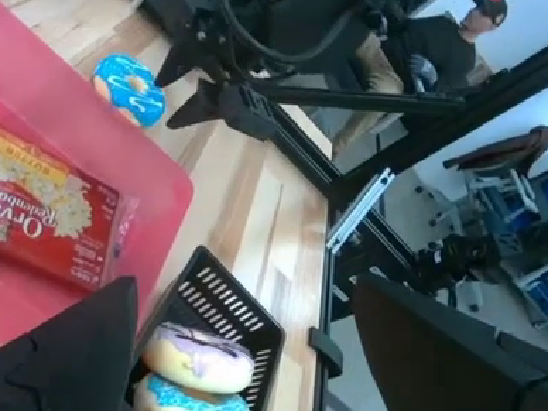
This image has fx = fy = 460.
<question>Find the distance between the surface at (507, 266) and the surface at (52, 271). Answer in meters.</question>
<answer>Roughly 0.69 m in a straight line.</answer>
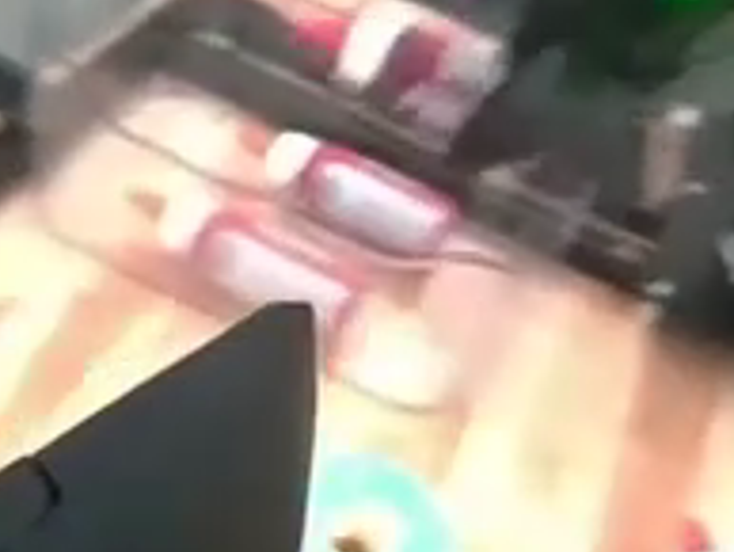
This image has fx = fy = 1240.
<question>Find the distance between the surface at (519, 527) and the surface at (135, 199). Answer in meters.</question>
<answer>Roughly 0.23 m in a straight line.</answer>
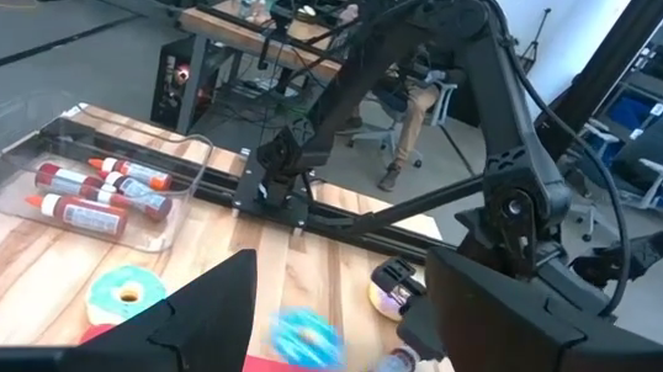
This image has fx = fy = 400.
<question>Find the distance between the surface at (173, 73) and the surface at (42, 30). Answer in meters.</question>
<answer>Roughly 1.74 m in a straight line.</answer>
